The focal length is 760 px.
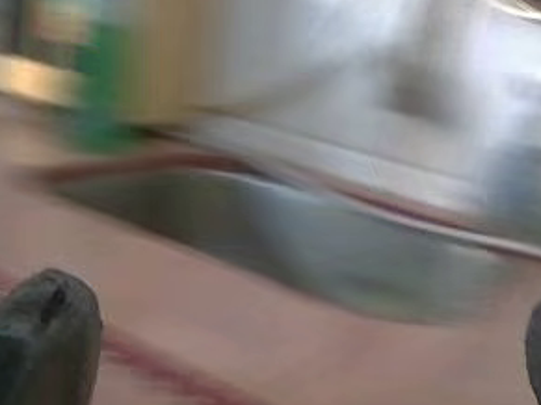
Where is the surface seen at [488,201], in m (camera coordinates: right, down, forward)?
(0.221, 0.000, 0.769)

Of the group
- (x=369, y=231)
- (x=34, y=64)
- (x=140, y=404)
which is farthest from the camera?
(x=34, y=64)

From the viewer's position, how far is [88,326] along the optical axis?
0.313 ft

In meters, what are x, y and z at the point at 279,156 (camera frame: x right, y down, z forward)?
(0.011, -0.057, 0.957)

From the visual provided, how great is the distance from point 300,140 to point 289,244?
0.488 ft

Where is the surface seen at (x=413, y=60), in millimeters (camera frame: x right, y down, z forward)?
(158, -157, 852)

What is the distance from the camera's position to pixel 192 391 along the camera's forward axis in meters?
0.342

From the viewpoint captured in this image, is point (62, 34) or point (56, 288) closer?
point (56, 288)

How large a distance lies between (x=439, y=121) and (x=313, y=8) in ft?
0.681

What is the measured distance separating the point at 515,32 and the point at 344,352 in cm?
52.6

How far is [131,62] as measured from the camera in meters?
0.850

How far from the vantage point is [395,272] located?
801 millimetres

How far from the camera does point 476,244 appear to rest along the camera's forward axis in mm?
745

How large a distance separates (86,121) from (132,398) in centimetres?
48.1

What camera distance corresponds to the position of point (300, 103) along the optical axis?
3.069 ft

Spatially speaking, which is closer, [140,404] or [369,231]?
[140,404]

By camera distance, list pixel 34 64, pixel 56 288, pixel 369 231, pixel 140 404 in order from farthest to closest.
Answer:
pixel 34 64, pixel 369 231, pixel 140 404, pixel 56 288

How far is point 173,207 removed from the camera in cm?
86.1

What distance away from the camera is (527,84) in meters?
0.802

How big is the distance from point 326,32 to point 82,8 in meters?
0.293

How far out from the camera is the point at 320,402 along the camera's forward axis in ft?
1.114

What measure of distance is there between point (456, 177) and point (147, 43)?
1.256 feet
